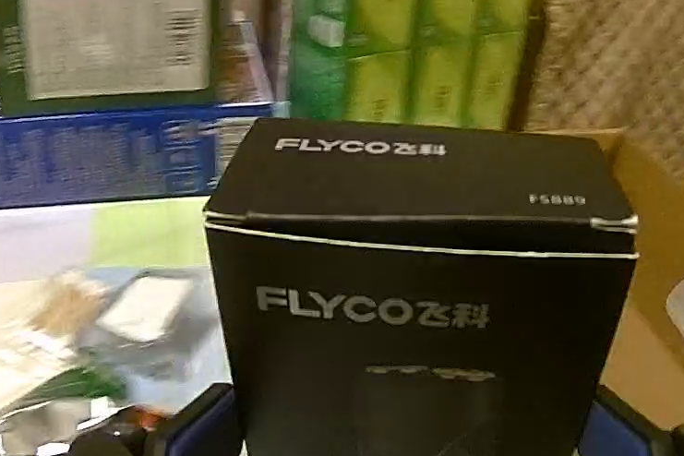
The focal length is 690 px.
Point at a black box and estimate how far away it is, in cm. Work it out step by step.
Position in the image: (422, 347)
Opposite edges: (224, 336), (606, 359)
Size in the image = sqrt((606 - 224)^2 + (359 - 336)^2) = 383 px
Actual size: about 6.4 cm
Depth = focal length * actual size / size in the image = 690 * 6.4 / 383 = 11.5 cm
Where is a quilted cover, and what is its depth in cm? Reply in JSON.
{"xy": [653, 52], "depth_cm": 87.1}
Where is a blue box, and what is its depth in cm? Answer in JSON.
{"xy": [108, 149], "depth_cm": 56.3}
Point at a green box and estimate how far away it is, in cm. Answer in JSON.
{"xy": [108, 33], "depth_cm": 50.6}
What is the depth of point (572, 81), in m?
0.85
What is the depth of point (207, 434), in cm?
11.3
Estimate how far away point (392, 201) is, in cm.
10.3
